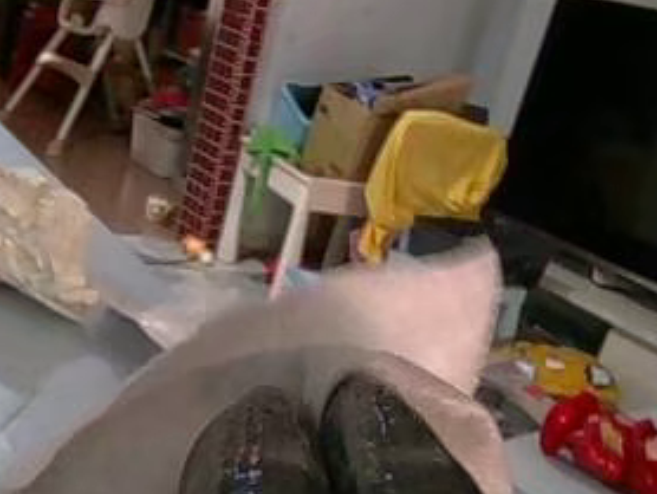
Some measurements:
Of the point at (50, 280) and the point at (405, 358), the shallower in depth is the point at (405, 358).
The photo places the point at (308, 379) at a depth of 0.100 metres.
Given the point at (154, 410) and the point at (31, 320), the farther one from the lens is the point at (31, 320).
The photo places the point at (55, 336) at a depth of 0.496 metres.
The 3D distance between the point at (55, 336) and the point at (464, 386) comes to 0.418 metres.
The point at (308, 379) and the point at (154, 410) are 0.018 metres apart.
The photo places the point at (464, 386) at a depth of 0.111 metres.
